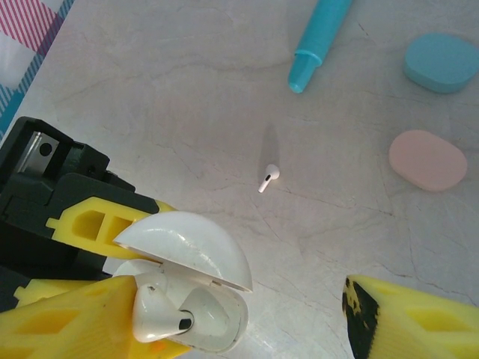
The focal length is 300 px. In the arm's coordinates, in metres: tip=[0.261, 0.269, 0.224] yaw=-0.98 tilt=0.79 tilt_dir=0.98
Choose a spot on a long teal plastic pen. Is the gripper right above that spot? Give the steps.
Long teal plastic pen: at (318, 41)
Spot straight below the gripper: (240, 291)
Gap right in the image: about 0.021 m
Gap up in the image: about 0.224 m
Image right, in the arm's axes = (cos(yaw), sin(yaw)) = (cos(-0.98), sin(-0.98)) = (0.557, -0.830)
Image up, in the arm's axes = (-sin(yaw), cos(yaw)) = (0.830, 0.557)
Move = gap right * image right + gap up * image up = 0.021 * (0.557, -0.830) + 0.224 * (0.830, 0.557) = (0.198, 0.107) m
New position = tip + move = (0.261, 0.269) + (0.198, 0.107) = (0.459, 0.376) m
Length of the move = sqrt(0.198^2 + 0.107^2) = 0.225 m
Lined up (within 0.02 m)? 0.225 >= 0.02, so no
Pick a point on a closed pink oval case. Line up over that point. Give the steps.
Closed pink oval case: at (426, 158)
Spot straight below the gripper: (240, 291)
Gap right in the image: about 0.099 m
Gap up in the image: about 0.088 m
Image right, in the arm's axes = (cos(yaw), sin(yaw)) = (cos(-0.98), sin(-0.98)) = (0.557, -0.830)
Image up, in the arm's axes = (-sin(yaw), cos(yaw)) = (0.830, 0.557)
Move = gap right * image right + gap up * image up = 0.099 * (0.557, -0.830) + 0.088 * (0.830, 0.557) = (0.128, -0.033) m
New position = tip + move = (0.261, 0.269) + (0.128, -0.033) = (0.389, 0.236) m
Length of the move = sqrt(0.128^2 + (-0.033)^2) = 0.132 m
Lined up before moving (within 0.02 m)? 0.132 >= 0.02, so no
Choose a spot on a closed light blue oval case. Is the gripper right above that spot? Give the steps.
Closed light blue oval case: at (441, 61)
Spot straight below the gripper: (240, 291)
Gap right in the image: about 0.122 m
Gap up in the image: about 0.173 m
Image right, in the arm's axes = (cos(yaw), sin(yaw)) = (cos(-0.98), sin(-0.98)) = (0.557, -0.830)
Image up, in the arm's axes = (-sin(yaw), cos(yaw)) = (0.830, 0.557)
Move = gap right * image right + gap up * image up = 0.122 * (0.557, -0.830) + 0.173 * (0.830, 0.557) = (0.212, -0.005) m
New position = tip + move = (0.261, 0.269) + (0.212, -0.005) = (0.473, 0.264) m
Length of the move = sqrt(0.212^2 + (-0.005)^2) = 0.212 m
Lined up (within 0.02 m)? 0.212 >= 0.02, so no
